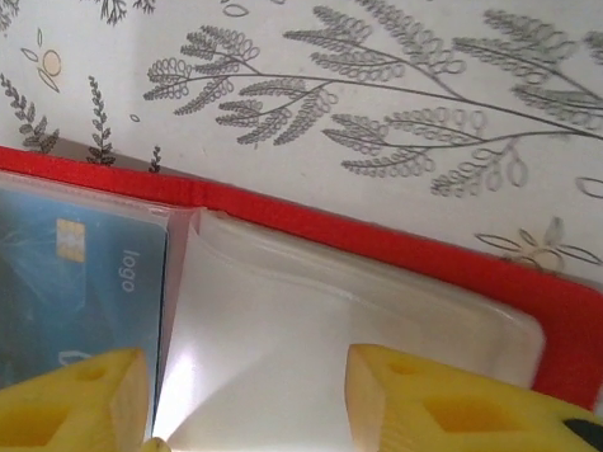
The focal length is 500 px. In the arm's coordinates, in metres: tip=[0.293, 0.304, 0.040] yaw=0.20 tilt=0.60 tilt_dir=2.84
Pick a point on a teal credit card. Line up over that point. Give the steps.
Teal credit card: at (72, 271)
Spot straight below the gripper: (291, 329)
Error right in the picture ≈ -0.060 m
Error up in the picture ≈ 0.006 m
Picture right, in the arm's axes = (cos(yaw), sin(yaw)) = (cos(0.20), sin(0.20)) = (0.980, 0.199)
Picture up, in the arm's axes = (-sin(yaw), cos(yaw)) = (-0.199, 0.980)
Move = error right × picture right + error up × picture up = -0.060 × (0.980, 0.199) + 0.006 × (-0.199, 0.980) = (-0.060, -0.006) m
New position = tip + move = (0.293, 0.304) + (-0.060, -0.006) = (0.233, 0.298) m
Length of the move = √((-0.060)² + (-0.006)²) = 0.060 m
Lined up before moving (within 0.02 m)? 0.060 ≥ 0.02, so no
